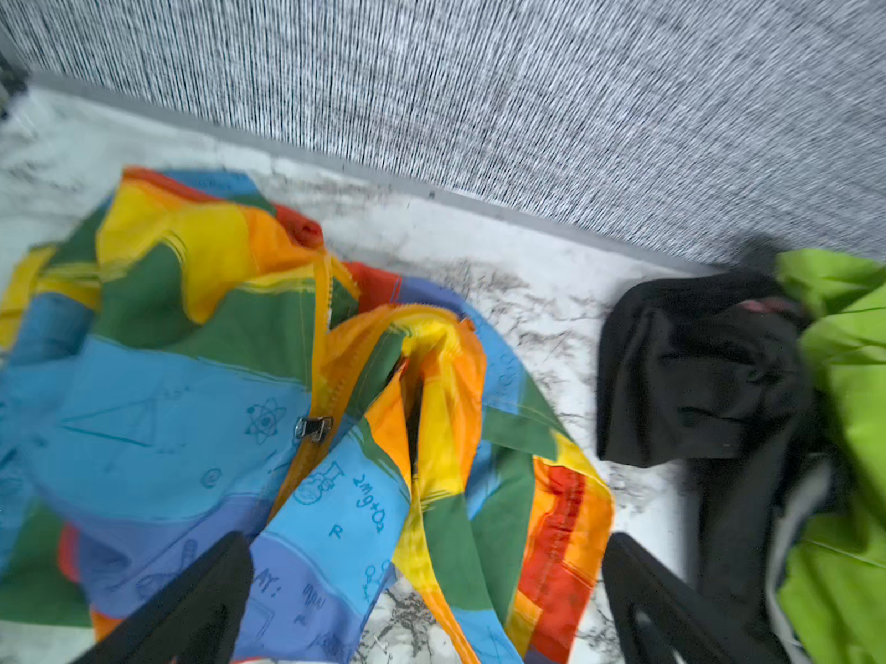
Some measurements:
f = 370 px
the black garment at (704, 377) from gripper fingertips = 28.2 cm.
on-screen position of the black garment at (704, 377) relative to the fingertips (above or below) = Above.
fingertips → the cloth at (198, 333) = 11.6 cm.
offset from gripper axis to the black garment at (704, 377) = 21.4 cm to the right / 6.1 cm down.
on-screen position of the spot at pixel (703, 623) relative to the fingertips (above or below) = Below.
